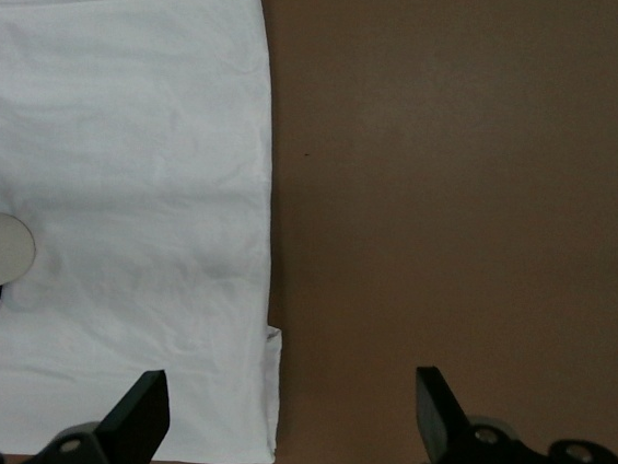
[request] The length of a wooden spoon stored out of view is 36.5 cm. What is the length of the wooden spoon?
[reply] 36.5 cm
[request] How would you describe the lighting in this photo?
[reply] The lighting is rather dim, with soft shadows.
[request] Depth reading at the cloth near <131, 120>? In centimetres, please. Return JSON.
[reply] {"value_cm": 49.8}
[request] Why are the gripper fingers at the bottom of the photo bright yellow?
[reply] They are black, not yellow.
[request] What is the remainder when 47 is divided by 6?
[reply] 5
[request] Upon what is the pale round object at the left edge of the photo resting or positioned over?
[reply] The white fabric
